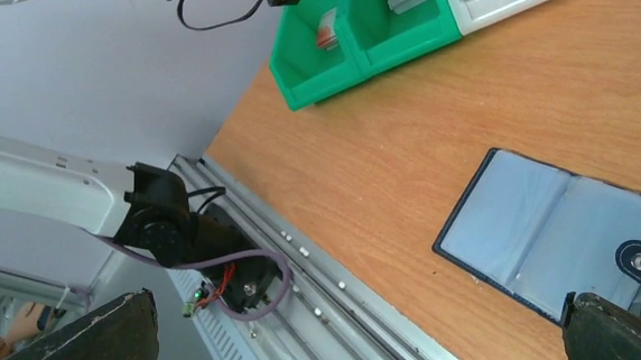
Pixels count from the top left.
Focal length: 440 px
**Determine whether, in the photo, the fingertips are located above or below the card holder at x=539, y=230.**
below

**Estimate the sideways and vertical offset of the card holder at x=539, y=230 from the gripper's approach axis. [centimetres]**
right: 13.0 centimetres, down: 11.1 centimetres

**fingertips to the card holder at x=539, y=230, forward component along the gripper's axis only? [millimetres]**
~192 millimetres

